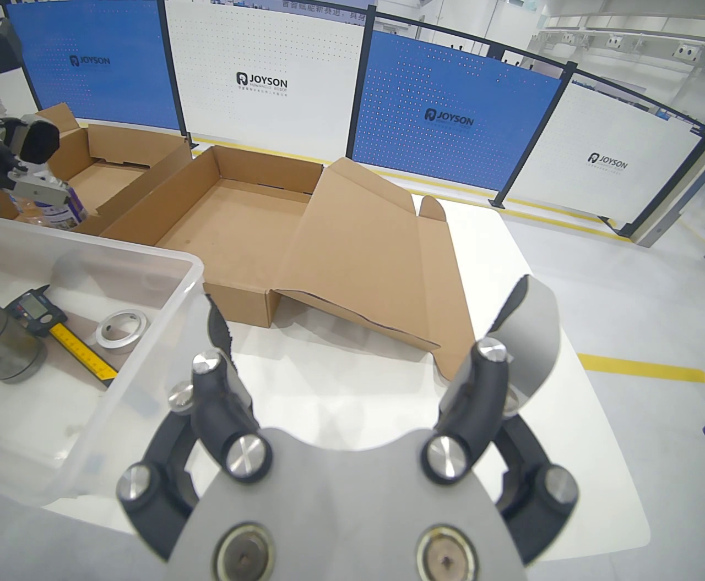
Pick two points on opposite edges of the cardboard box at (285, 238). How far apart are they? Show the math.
Physical size ~ 47.9 cm
Endpoints: (141, 200), (461, 285)
Apparent size = sqrt((461 - 141)**2 + (285 - 200)**2) = 331 px
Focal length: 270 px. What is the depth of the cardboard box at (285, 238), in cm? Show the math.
Distance from the camera = focal length * physical size / apparent size = 270 * 47.9 / 331 = 39.1 cm
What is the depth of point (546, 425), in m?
0.283
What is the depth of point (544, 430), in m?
0.278
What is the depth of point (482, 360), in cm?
7.7
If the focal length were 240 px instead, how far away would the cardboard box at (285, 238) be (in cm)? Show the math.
Distance from the camera = focal length * physical size / apparent size = 240 * 47.9 / 331 = 34.7 cm
